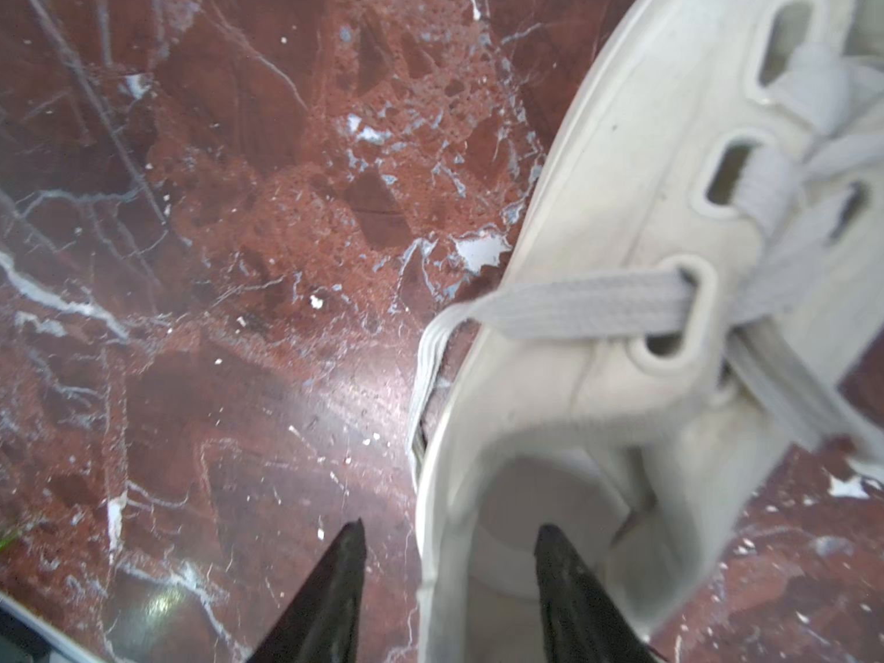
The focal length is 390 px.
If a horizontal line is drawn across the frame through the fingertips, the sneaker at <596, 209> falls above it.
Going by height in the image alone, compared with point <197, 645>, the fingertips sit higher.
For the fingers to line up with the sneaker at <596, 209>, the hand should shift 1.6 inches right.
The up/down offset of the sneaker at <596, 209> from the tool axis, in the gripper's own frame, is 2.6 inches up.
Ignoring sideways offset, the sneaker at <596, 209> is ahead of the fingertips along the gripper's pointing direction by 1.6 inches.
